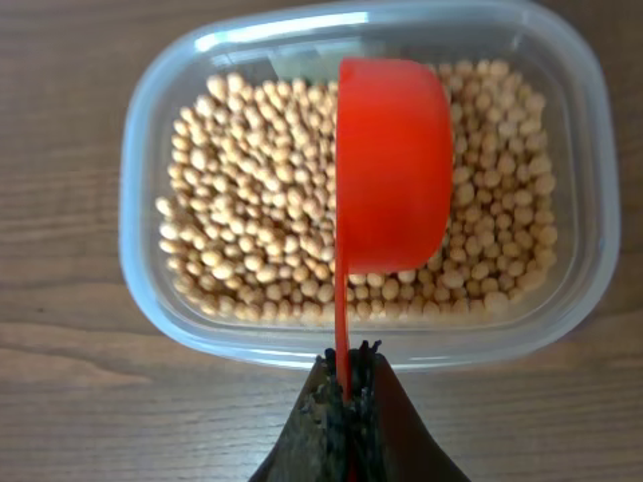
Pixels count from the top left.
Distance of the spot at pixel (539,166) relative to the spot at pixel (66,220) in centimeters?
Around 23.5 centimetres, point to point.
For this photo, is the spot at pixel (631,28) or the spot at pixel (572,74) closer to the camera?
The spot at pixel (572,74) is closer.
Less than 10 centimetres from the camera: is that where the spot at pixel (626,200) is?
Nope.
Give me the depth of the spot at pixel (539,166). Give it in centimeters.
It's 14.7 centimetres away.
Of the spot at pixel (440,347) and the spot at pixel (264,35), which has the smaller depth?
the spot at pixel (440,347)
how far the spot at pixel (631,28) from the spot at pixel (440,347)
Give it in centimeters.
The distance is about 18.4 centimetres.
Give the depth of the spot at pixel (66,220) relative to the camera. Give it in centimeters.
24.2 centimetres.
